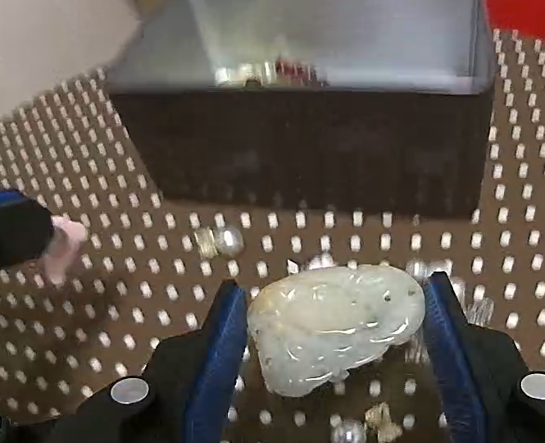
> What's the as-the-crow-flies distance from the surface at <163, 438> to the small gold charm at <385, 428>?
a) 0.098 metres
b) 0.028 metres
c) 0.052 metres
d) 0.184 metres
a) 0.098 metres
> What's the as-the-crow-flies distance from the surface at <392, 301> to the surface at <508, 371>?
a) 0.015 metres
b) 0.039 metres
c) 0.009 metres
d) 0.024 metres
b) 0.039 metres
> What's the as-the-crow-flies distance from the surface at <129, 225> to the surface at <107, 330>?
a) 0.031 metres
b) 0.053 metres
b) 0.053 metres
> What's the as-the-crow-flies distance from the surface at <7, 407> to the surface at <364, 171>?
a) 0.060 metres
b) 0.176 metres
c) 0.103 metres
b) 0.176 metres
